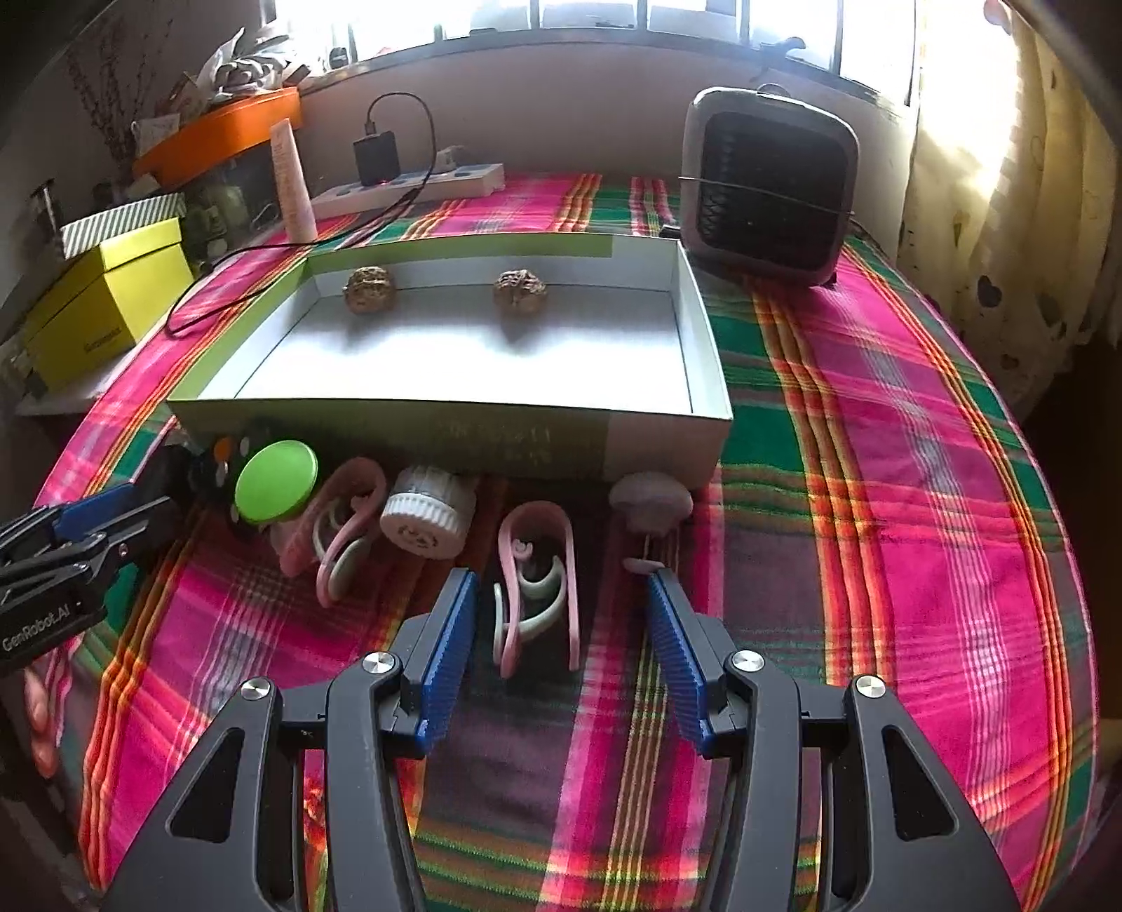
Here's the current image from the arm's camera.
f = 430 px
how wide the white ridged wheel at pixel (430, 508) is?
25 mm

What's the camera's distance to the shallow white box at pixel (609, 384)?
180 mm

